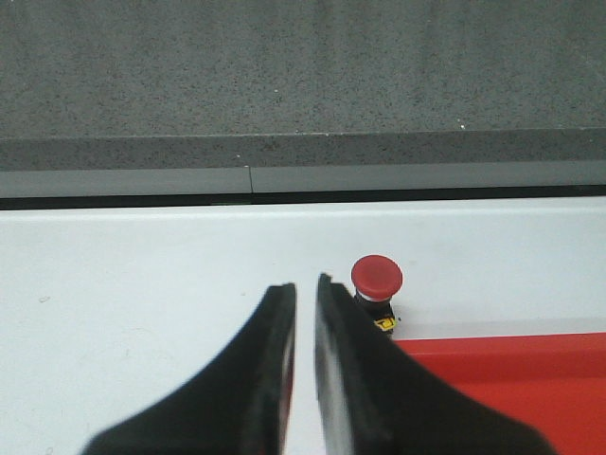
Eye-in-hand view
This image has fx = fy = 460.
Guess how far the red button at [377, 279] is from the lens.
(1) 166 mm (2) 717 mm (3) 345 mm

(3)

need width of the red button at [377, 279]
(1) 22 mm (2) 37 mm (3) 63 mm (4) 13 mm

(2)

